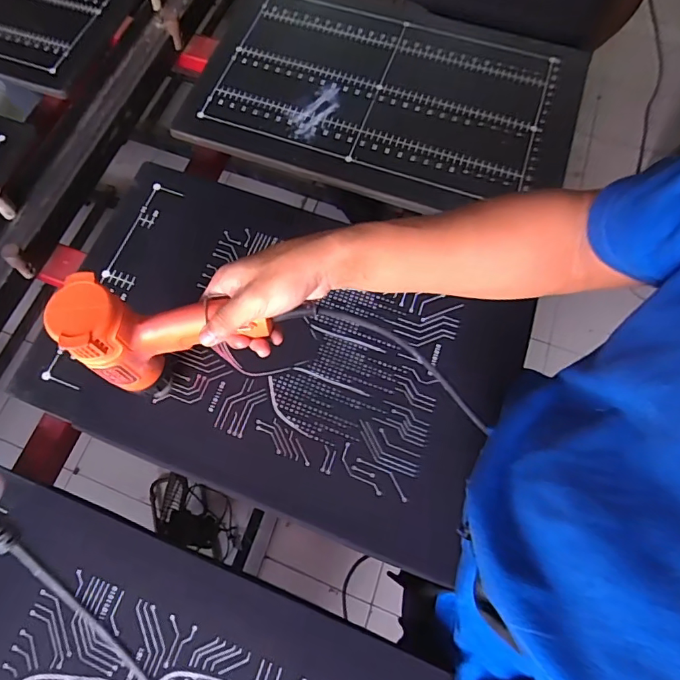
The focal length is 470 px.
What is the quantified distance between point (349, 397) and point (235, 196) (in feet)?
1.143

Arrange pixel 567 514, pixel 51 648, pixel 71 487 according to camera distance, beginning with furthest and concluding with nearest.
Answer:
pixel 71 487, pixel 51 648, pixel 567 514

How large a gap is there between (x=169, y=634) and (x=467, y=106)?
868 millimetres

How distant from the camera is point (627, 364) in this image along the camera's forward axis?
0.361 meters

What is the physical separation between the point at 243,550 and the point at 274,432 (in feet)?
2.478

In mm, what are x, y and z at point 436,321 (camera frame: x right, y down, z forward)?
(118, -24, 663)

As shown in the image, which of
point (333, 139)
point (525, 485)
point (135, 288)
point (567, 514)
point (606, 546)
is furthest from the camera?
point (333, 139)

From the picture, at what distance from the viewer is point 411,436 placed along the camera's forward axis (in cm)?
59.8

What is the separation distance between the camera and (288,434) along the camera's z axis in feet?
1.878

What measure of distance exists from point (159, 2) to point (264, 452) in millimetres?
825

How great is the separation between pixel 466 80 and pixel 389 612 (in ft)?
4.219

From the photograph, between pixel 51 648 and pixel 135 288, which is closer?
pixel 51 648

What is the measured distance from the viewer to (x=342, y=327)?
25.14 inches

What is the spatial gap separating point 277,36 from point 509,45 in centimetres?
40.3

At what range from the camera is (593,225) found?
407mm

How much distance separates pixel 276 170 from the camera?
2.451ft

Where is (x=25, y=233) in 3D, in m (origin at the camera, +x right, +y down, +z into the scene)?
(-0.470, -0.157, 0.625)

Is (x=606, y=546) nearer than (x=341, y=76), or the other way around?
(x=606, y=546)

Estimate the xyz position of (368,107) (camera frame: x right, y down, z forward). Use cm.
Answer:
(3.6, -38.2, 79.9)

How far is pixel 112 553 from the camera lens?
1.608ft

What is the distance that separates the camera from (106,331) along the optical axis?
357 mm

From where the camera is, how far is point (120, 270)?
0.621m

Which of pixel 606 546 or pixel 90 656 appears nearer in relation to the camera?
pixel 606 546
